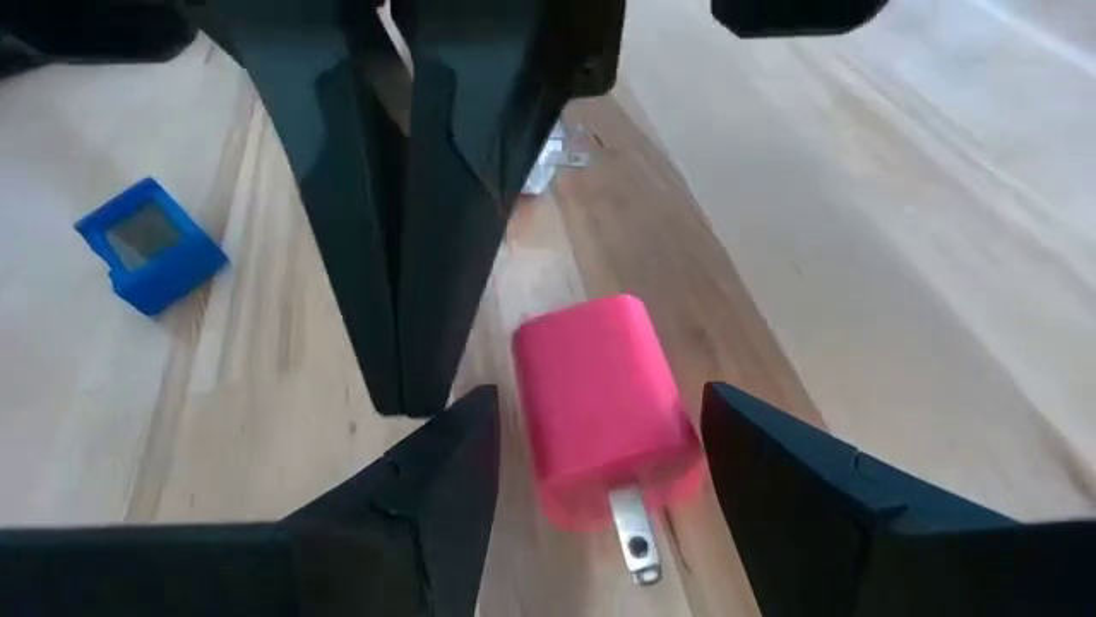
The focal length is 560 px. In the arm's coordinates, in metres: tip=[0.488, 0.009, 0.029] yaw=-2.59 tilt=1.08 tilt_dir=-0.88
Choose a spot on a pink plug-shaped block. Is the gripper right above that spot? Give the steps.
Pink plug-shaped block: pixel (598, 403)
Spot straight below the gripper: (612, 402)
Gap right in the picture ≈ -0.002 m
Gap up in the picture ≈ -0.002 m
Picture right, in the arm's axes = (cos(yaw), sin(yaw)) = (cos(-2.59), sin(-2.59)) = (-0.852, -0.524)
Picture up, in the arm's axes = (-sin(yaw), cos(yaw)) = (0.524, -0.852)
Move = gap right × picture right + gap up × picture up = -0.002 × (-0.852, -0.524) + (-0.002) × (0.524, -0.852) = (0.001, 0.003) m
Target = tip + move = (0.488, 0.009) + (0.001, 0.003) = (0.489, 0.012) m
Distance to move = √(0.001² + 0.003²) = 0.003 m
Lined up (within 0.02 m)? 0.003 < 0.02, so yes
